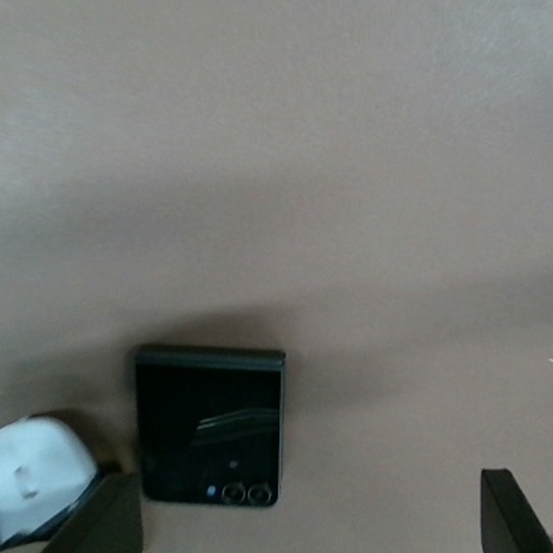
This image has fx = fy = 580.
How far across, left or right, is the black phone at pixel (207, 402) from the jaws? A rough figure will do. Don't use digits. Left by six centimetres.
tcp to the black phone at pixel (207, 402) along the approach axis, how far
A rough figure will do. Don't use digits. Eleven centimetres.
